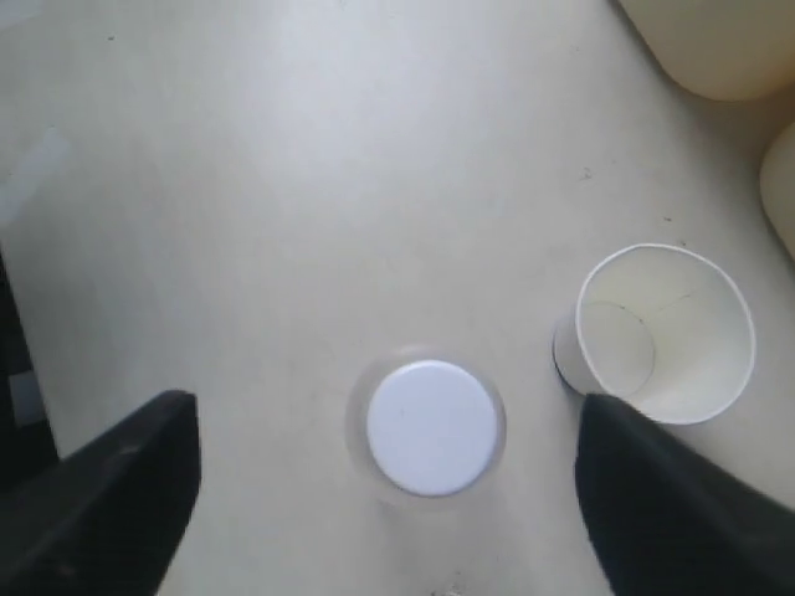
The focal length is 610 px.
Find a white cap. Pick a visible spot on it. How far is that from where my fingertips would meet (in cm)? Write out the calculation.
Where the fingertips would meet: pixel (392, 434), depth: about 12.0 cm
White cap: pixel (431, 426), depth: about 17.9 cm
Forward = object depth - fingertip depth = 17.9 - 12.0 = 5.9 cm
Right of the fingertips: about 1.1 cm
Down from the fingertips: about 1.3 cm
Distance = sqrt(forward^2 + right^2 + down^2) = sqrt(5.9^2 + 1.1^2 + 1.3^2) = 6.1 cm
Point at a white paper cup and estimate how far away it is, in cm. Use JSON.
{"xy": [666, 334], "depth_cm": 32.0}
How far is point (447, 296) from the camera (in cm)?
34.7
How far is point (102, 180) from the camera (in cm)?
36.9
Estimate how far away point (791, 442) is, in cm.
32.2
